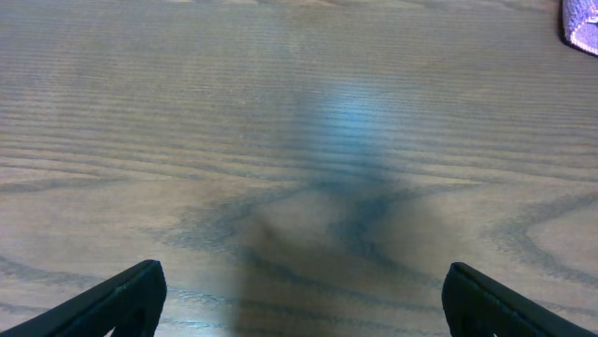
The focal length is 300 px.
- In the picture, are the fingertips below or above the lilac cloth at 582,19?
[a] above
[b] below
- b
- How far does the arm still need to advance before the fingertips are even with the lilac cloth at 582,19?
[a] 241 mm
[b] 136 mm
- a
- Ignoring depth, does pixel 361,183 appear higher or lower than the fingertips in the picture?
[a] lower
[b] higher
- b
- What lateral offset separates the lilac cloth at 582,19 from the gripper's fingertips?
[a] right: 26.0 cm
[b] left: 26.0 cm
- a
